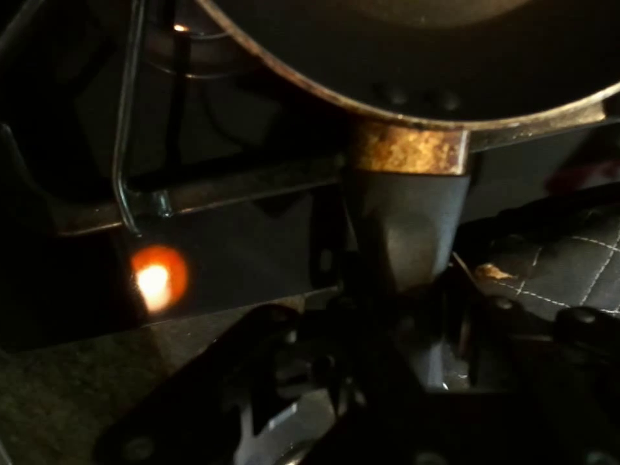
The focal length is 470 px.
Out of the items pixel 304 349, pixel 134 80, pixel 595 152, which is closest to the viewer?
pixel 304 349

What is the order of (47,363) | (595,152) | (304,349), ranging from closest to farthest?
(304,349) < (595,152) < (47,363)

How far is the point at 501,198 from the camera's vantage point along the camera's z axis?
0.250 m

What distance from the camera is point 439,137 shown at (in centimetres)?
13.8

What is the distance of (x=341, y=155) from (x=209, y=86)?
0.071 meters

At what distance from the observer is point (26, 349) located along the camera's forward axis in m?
0.264

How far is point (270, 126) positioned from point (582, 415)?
0.183 metres

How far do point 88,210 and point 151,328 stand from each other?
0.285 feet

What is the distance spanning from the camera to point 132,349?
27.3cm

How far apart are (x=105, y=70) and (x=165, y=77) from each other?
2.7cm

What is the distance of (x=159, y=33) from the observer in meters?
0.203

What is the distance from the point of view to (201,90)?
0.222 m

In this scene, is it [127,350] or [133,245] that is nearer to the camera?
[133,245]

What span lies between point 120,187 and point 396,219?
107 millimetres

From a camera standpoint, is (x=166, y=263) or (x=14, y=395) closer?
(x=166, y=263)

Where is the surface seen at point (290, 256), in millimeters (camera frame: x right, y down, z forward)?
(-10, 13, 255)

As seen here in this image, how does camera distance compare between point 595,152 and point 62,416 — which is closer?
point 595,152

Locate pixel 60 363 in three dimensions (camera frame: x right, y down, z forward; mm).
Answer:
(-144, 75, 273)

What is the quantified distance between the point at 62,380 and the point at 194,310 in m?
0.093

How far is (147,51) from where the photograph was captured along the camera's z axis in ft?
0.685

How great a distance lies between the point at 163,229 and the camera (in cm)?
24.5

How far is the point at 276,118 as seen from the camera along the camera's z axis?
228 millimetres

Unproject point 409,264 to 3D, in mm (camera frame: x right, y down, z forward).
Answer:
(31, 10, 146)
